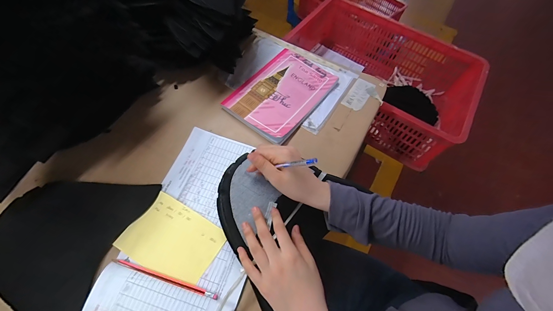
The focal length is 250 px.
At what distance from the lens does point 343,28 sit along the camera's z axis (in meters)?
0.965

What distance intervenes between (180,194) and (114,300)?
0.178m

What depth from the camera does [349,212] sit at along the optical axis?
36.7 centimetres

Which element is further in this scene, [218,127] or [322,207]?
[218,127]

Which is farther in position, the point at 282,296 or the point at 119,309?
the point at 119,309

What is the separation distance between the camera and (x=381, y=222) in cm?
37.7

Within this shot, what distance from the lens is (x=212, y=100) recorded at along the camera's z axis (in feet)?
1.896

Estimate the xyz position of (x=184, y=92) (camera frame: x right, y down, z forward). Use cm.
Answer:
(-21.7, -14.8, 57.9)

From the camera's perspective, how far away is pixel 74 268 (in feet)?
1.275

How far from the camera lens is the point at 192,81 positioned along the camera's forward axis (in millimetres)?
594

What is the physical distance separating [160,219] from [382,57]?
3.180 feet

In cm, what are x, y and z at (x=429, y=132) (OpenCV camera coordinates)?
(40.7, -6.2, 65.6)

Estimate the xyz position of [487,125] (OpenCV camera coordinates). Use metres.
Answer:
(1.372, -0.195, 1.598)

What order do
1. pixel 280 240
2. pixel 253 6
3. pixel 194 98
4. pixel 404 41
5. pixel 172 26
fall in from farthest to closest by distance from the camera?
pixel 253 6, pixel 404 41, pixel 194 98, pixel 172 26, pixel 280 240

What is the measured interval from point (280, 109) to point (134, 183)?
1.078 feet

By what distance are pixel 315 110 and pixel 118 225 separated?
451mm

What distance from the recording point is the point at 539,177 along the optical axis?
1.432 metres

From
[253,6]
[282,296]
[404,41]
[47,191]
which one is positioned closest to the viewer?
[282,296]

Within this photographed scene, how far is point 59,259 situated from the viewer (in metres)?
0.390

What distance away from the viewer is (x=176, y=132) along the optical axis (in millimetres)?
534

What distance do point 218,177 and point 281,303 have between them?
24.8 centimetres

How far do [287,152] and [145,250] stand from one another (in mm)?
283

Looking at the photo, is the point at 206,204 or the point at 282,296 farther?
the point at 206,204
